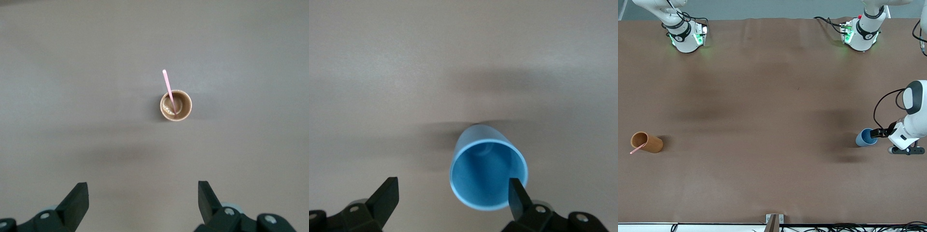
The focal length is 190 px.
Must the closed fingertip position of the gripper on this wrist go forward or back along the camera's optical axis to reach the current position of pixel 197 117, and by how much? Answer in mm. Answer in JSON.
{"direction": "forward", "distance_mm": 443}

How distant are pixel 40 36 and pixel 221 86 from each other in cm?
60.2

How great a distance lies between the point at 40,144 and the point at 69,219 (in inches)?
23.80

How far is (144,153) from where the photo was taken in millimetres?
620

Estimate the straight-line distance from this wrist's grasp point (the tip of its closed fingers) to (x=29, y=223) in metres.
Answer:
0.09

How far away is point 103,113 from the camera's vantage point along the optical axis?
61.1 cm

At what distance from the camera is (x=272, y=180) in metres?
0.62

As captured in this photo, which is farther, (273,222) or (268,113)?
(268,113)

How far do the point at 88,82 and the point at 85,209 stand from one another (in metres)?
0.52

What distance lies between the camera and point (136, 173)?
626 mm

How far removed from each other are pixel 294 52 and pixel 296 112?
0.19 meters

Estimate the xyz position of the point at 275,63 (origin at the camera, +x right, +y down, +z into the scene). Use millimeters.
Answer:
(380, -170, 587)

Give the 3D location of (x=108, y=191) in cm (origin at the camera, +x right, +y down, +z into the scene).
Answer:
(-15.9, 25.3, 63.3)

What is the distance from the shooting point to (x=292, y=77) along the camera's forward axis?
1.933 feet

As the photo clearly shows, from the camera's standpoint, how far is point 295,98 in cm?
59.4

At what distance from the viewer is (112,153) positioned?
62.1cm

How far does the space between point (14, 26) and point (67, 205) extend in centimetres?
70.9

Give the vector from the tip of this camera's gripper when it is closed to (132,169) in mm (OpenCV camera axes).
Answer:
(-67, 116, 461)

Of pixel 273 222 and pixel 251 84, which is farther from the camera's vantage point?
pixel 251 84

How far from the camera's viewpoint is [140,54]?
0.59 metres

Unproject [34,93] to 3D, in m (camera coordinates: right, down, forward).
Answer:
(-0.400, -0.076, 0.609)

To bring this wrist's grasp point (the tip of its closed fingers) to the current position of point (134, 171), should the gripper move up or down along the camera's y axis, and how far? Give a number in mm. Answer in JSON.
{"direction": "down", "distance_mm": 123}

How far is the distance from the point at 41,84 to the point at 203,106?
0.53 meters

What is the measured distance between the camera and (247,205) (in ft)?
2.06
